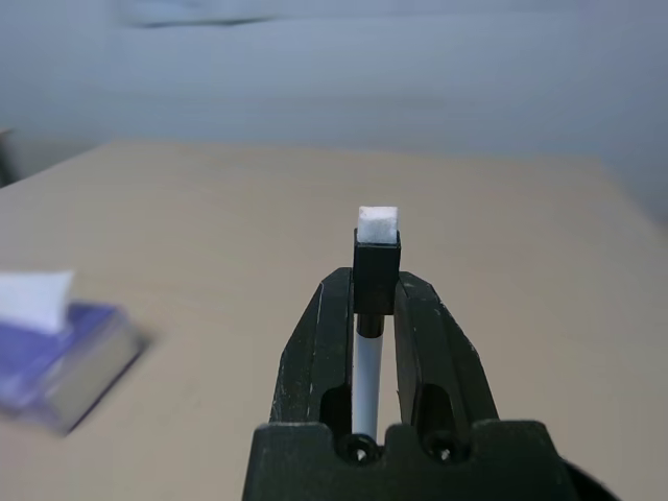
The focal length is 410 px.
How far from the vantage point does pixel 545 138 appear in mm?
1257

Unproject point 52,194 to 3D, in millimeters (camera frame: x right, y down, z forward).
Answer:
(-559, -104, 809)

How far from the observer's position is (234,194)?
773 mm

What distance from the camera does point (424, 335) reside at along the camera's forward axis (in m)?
0.090

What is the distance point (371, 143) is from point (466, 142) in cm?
31.0

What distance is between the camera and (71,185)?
2.812 feet

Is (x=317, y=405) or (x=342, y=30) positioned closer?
(x=317, y=405)

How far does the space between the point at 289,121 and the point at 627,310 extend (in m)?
1.207

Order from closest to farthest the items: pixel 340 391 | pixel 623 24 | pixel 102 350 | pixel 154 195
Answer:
pixel 340 391 → pixel 102 350 → pixel 154 195 → pixel 623 24

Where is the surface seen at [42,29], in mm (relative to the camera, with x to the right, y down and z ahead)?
(-1061, -794, 1480)

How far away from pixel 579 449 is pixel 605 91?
3.893 feet

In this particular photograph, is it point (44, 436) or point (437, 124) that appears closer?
point (44, 436)

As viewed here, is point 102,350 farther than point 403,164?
No

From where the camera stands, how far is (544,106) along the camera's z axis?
1.213 metres

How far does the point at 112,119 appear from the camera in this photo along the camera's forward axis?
159.8 cm

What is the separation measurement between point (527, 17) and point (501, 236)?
843 mm

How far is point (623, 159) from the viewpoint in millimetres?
1226

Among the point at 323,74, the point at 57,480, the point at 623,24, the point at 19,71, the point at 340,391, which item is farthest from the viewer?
the point at 19,71

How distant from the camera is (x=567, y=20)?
1091mm

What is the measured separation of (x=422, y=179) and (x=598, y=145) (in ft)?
2.506

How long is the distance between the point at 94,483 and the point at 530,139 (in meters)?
1.358

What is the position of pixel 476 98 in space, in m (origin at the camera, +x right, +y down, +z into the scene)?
(0.445, -0.455, 1.252)

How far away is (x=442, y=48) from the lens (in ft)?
3.954
